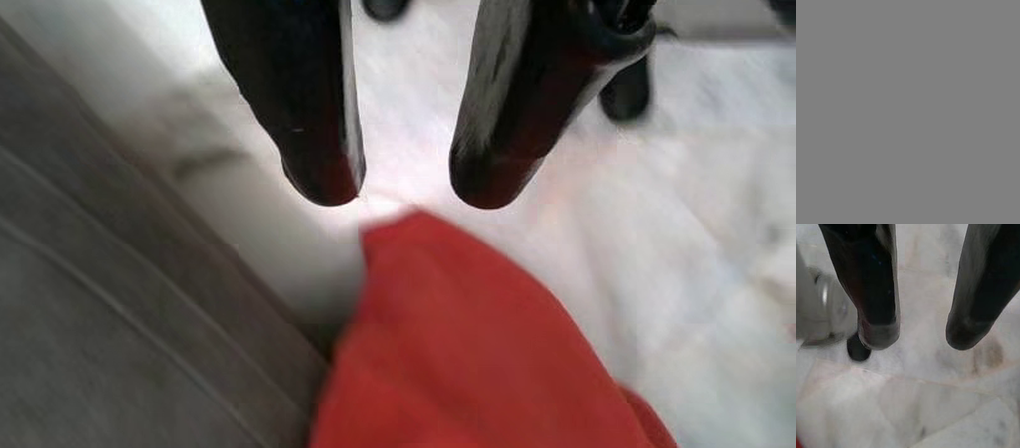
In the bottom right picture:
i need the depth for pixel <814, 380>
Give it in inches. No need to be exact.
I'd estimate 23 inches.

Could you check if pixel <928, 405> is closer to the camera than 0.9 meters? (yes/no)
Yes

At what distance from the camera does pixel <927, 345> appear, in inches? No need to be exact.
Close to 24 inches.

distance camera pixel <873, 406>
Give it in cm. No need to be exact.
That's 60 centimeters.

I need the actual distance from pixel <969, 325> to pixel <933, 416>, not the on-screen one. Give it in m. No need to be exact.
My estimate is 0.58 meters.

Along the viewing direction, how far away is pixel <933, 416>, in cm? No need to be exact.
It's about 60 centimeters away.

